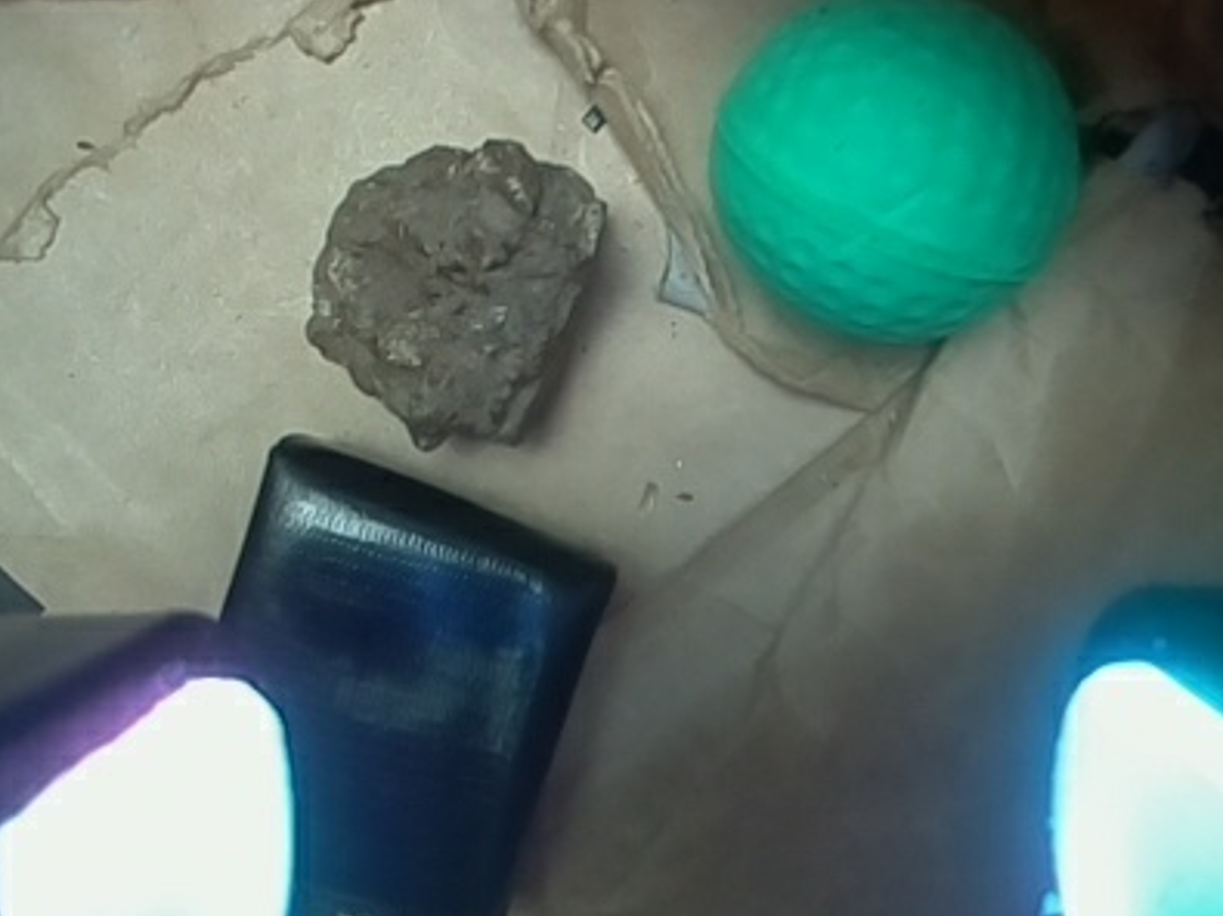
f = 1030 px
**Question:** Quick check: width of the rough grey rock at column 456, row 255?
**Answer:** 1.1 inches

